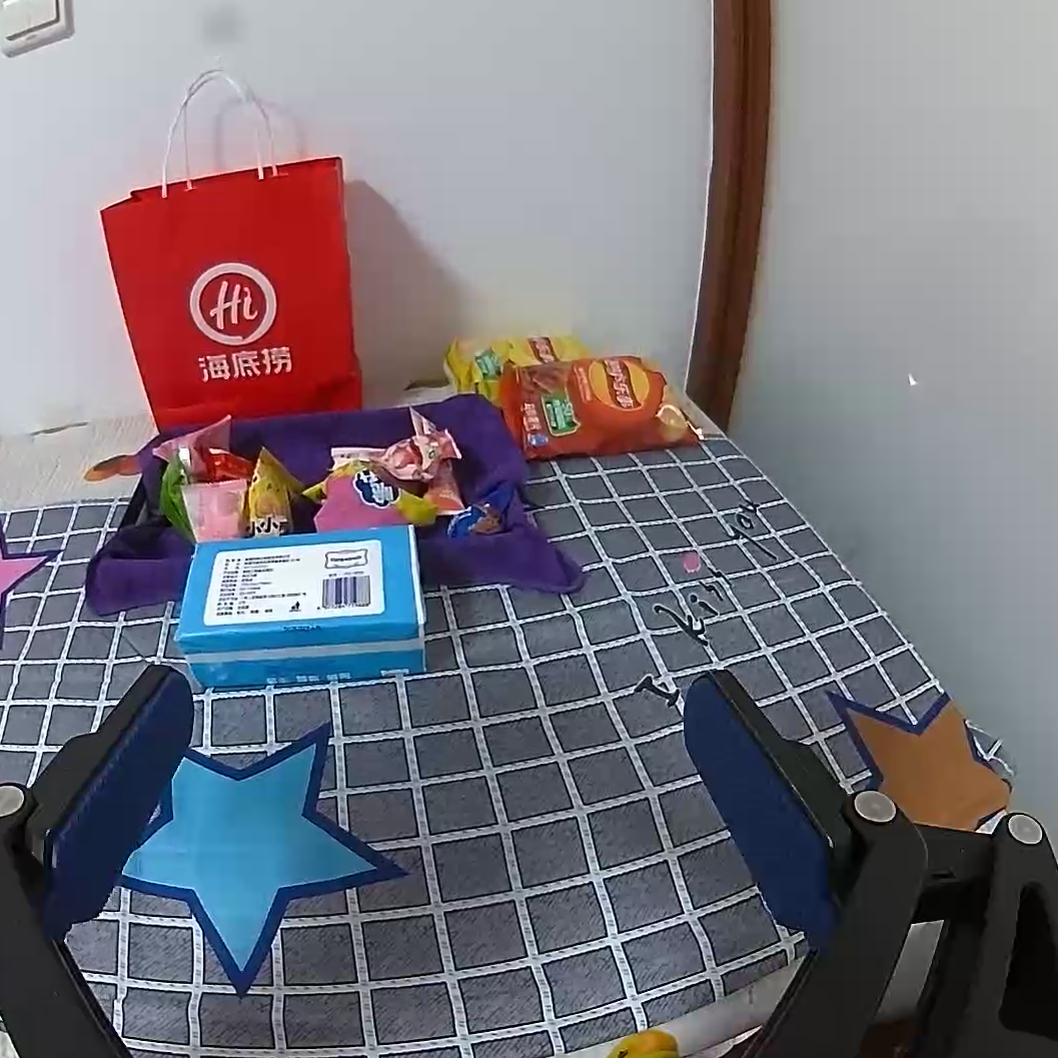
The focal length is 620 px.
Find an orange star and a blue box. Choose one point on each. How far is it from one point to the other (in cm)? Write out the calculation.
Orange star: pixel (930, 770), depth ~ 28.2 cm
Blue box: pixel (313, 607), depth ~ 36.8 cm
Offset in the image plane ~ 41.9 cm
Depth offset = 36.8 - 28.2 = 8.6 cm
Straight-line distance = sqrt(offset in the image plane**2 + depth offset**2) = sqrt(41.9**2 + 8.6**2) = 42.8 cm
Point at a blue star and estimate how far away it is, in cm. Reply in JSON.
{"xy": [240, 842], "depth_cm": 29.1}
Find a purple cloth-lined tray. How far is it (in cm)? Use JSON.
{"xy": [140, 567], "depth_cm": 43.0}
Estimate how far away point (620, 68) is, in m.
0.564
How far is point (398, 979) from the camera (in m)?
0.232
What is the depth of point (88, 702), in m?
0.366
